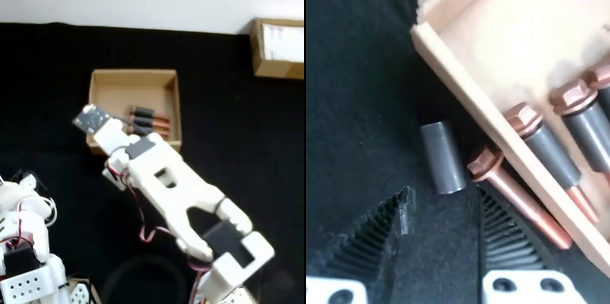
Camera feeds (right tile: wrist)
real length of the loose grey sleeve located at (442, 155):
3.5cm
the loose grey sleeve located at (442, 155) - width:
1.5cm
